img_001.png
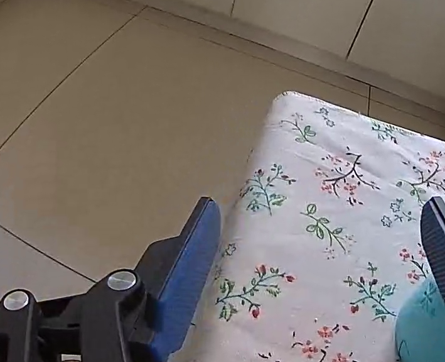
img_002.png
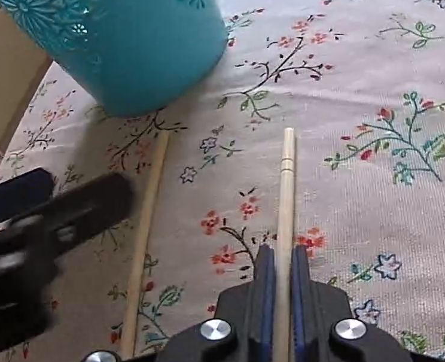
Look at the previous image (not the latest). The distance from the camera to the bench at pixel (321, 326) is 23 centimeters.
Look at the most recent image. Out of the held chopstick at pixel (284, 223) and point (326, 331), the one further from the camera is the held chopstick at pixel (284, 223).
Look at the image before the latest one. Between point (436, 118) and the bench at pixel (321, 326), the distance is 109 centimeters.
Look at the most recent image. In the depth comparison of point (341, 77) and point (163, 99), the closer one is point (341, 77).
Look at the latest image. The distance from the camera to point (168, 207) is 17 centimeters.
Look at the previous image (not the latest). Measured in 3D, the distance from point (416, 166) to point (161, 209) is 54 centimeters.
